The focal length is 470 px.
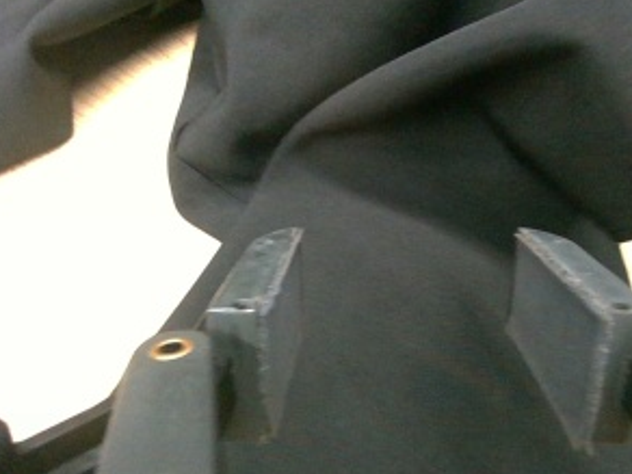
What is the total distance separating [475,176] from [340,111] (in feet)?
0.174

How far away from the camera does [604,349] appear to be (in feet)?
0.217

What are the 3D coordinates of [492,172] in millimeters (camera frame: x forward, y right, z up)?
(161, 63, 23)

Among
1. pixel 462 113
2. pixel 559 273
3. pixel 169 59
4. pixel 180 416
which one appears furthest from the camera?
pixel 169 59

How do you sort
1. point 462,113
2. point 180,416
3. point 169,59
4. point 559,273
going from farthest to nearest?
point 169,59 > point 462,113 > point 559,273 > point 180,416

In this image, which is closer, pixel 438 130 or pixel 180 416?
pixel 180 416

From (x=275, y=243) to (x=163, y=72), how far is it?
0.150m

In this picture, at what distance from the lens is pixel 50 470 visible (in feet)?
0.205

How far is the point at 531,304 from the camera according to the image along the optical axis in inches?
3.51

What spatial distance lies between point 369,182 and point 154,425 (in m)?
0.129

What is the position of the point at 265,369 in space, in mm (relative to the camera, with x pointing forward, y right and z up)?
(74, -8, -20)

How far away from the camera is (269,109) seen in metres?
0.173

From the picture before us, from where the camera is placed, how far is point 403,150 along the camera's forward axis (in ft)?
0.549

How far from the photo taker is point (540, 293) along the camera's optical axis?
0.085m

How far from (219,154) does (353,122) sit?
5.2cm

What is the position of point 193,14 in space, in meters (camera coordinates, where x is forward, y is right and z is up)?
(0.234, -0.058, 0.108)

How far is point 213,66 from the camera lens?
19.9 centimetres

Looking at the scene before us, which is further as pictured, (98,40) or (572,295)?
(98,40)

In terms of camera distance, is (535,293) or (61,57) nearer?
(535,293)

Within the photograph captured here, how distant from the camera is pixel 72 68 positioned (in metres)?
0.221

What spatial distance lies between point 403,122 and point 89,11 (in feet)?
0.510

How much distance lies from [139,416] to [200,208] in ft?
0.407

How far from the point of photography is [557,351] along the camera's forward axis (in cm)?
7.9
